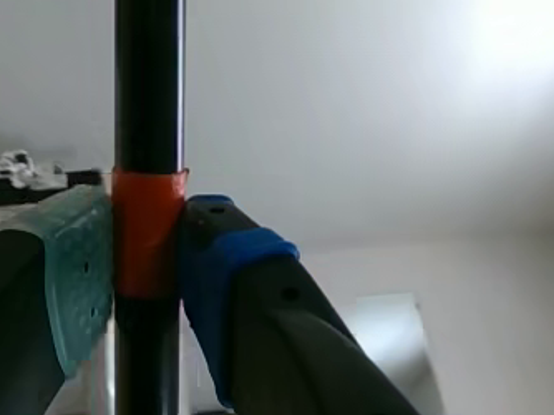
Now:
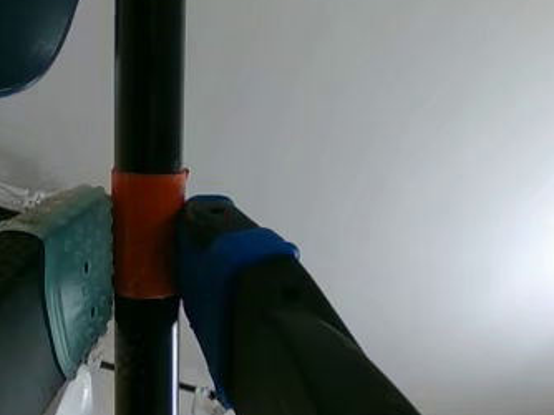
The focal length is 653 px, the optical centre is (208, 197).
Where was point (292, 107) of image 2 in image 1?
out of view
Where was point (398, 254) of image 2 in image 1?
[360, 81]
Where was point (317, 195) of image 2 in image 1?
[262, 53]
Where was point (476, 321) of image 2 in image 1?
[456, 116]
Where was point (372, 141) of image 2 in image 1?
out of view
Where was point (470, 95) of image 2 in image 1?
out of view
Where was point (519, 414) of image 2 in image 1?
[528, 188]
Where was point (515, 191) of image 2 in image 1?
out of view
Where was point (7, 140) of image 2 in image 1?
out of view
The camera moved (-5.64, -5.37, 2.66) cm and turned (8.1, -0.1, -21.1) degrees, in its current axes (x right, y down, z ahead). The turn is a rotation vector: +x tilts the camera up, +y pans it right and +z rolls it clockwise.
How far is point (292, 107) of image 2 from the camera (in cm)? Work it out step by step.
Same point in image 1: out of view, so can't triangulate
Depth by eye ~ 145.2 cm
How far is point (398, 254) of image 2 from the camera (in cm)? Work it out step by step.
Same point in image 1: (360, 81)
Lens distortion: small
Corrected for the turn = (360, 81) rotated by (-8.1, 0.1, 21.1) degrees = (374, 234)
Shift in x = 374 - 398 = -24 px
Pixels from centre = 374 - 208 = 166 px
Depth = (focal length * move right - pixels from centre * move ahead) / shift = (653 * (-5.64) - 166 * 2.66) / (-24) = (-3682.92 - 441.56) / (-24) = -4124.48 / (-24) = 171.9 cm
